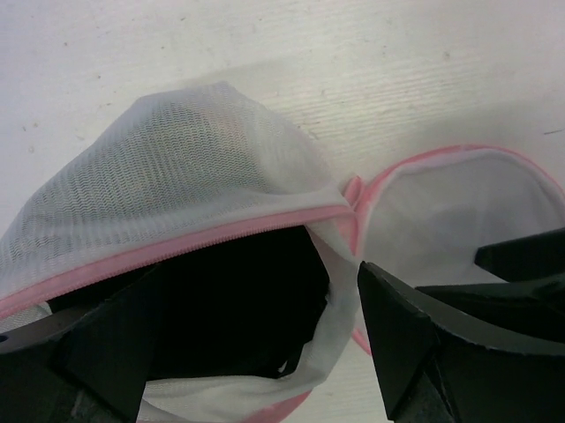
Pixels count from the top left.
Question: Sighting down the gripper, is the black bra at pixel x=238, y=291 within 2 centimeters of that line? True or false?
Answer: false

Question: Is the gripper lined up with the laundry bag at pixel x=177, y=167 to within 3.1 centimeters? True or false?
Answer: false

